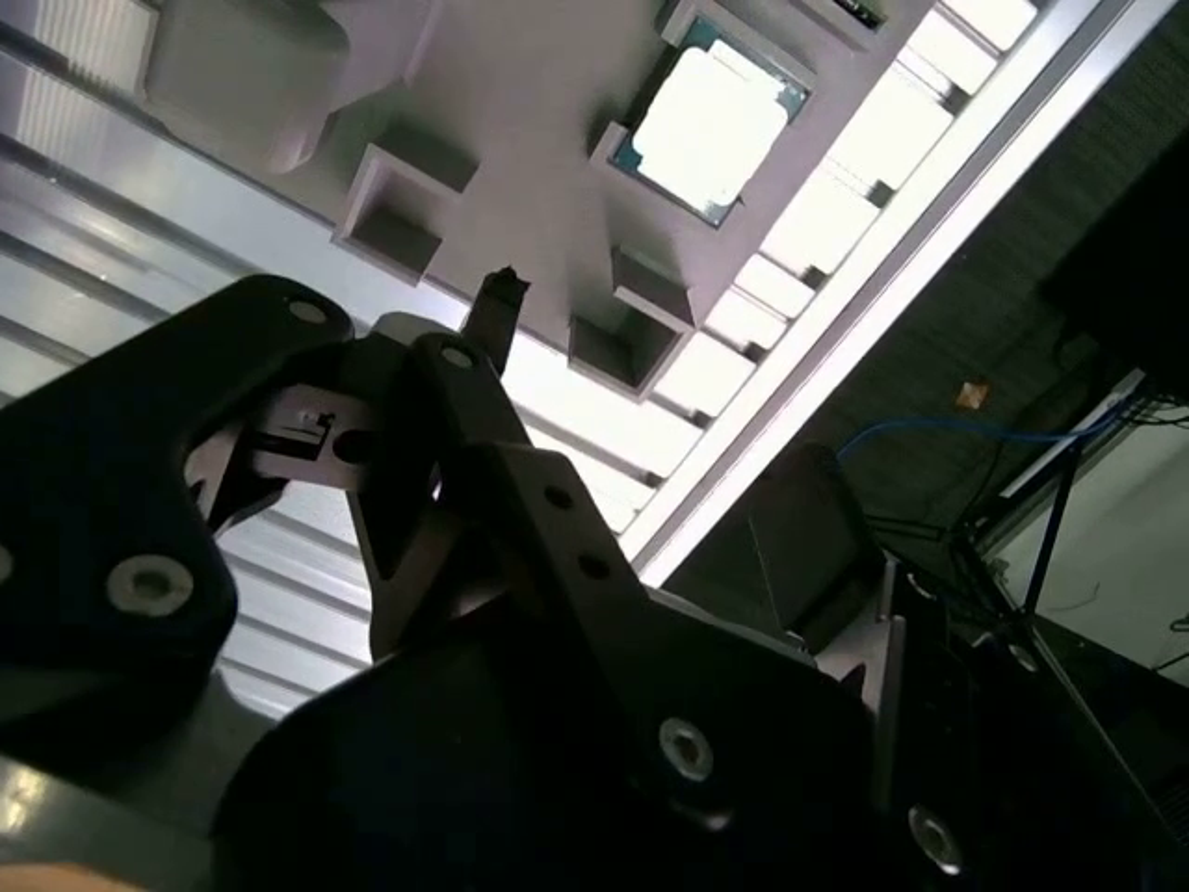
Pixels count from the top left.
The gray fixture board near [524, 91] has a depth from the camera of 10.1 inches.
